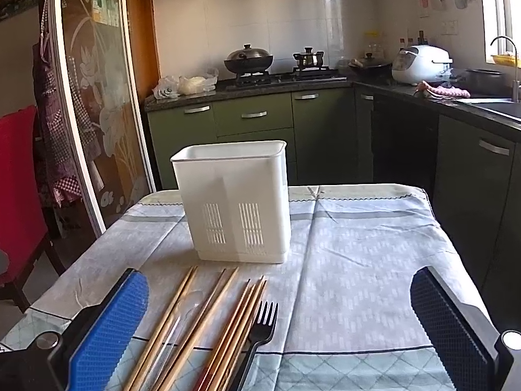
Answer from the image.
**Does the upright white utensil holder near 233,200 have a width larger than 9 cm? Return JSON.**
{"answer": true}

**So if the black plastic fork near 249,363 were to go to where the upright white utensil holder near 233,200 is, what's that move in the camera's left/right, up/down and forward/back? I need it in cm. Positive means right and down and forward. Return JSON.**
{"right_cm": -2.6, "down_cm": -15.5, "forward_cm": 12.0}

